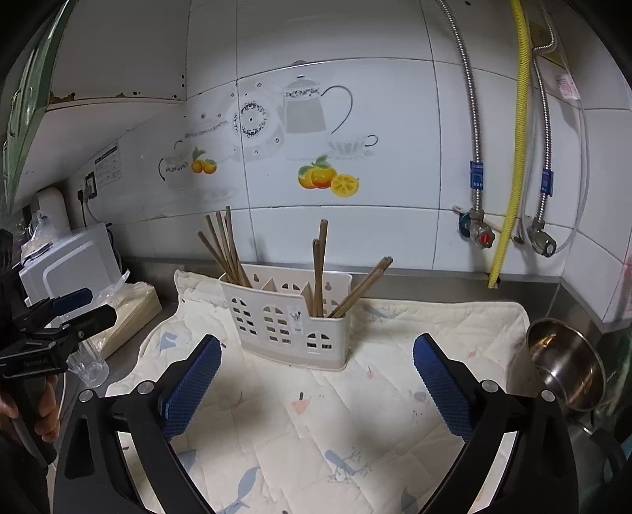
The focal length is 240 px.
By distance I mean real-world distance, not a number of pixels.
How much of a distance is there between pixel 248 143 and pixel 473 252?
0.43 meters

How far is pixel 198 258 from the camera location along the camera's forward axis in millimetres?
515

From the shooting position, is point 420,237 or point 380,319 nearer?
point 420,237

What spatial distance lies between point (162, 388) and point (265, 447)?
0.25 m

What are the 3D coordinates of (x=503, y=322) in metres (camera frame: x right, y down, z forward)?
(0.350, 0.100, 0.344)

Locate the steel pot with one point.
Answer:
(569, 368)

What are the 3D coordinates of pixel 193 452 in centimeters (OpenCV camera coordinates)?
(-16.1, 24.2, 22.3)

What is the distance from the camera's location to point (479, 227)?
0.28 m

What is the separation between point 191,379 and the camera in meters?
0.08

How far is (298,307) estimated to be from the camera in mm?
311

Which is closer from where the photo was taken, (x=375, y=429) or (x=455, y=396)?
(x=455, y=396)

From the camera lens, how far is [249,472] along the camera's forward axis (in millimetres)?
207

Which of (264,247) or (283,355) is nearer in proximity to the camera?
(283,355)

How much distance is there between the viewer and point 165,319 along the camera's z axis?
1.662 ft

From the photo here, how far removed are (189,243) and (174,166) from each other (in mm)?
181

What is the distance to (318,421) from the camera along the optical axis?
27.6cm

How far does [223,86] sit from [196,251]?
35.8 centimetres

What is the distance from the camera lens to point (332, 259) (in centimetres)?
43.5
